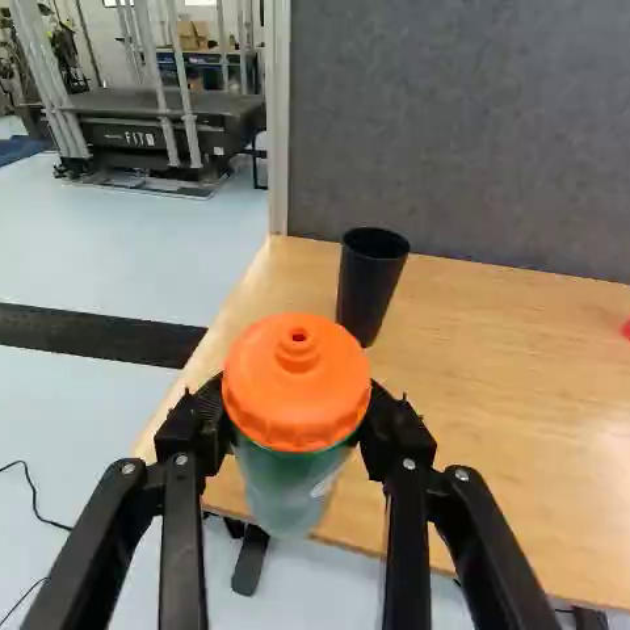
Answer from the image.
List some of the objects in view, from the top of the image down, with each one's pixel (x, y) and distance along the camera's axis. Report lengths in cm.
cardboard box: [193, 36]; 417.2 cm
black treadmill: [121, 127]; 252.7 cm
black cup: [373, 259]; 38.1 cm

